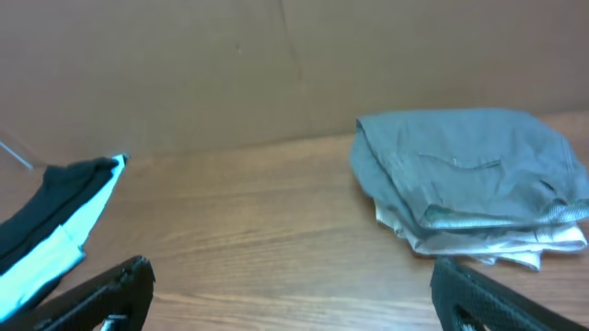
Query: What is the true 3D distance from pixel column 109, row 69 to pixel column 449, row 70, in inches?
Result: Approximately 27.3 in.
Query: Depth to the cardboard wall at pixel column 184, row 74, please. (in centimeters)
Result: 62.0 cm or so.
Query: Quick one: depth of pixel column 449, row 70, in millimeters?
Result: Somewhere near 569 mm.
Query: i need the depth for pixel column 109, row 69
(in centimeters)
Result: 62.6 cm from the camera.
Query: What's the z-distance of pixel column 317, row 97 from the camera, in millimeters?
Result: It's roughly 635 mm from the lens.
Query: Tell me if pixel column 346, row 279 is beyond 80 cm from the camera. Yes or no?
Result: no
